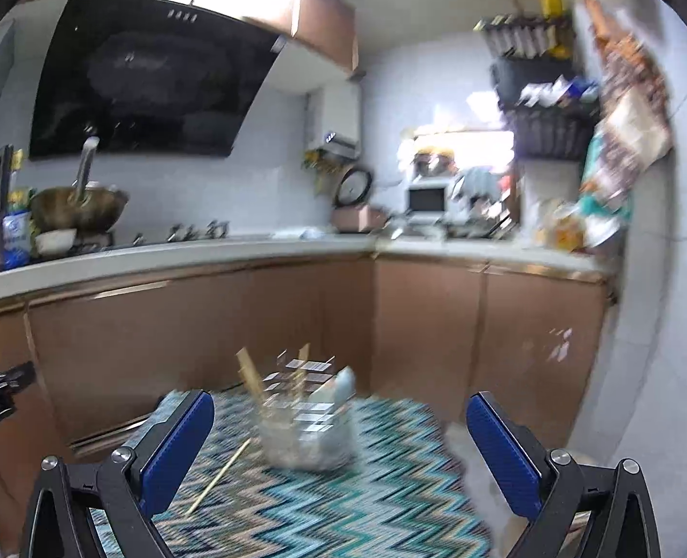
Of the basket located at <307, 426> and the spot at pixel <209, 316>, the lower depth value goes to the basket located at <307, 426>.
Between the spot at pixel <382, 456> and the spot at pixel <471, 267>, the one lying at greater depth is the spot at pixel <471, 267>.
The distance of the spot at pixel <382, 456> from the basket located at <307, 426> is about 0.150 m.
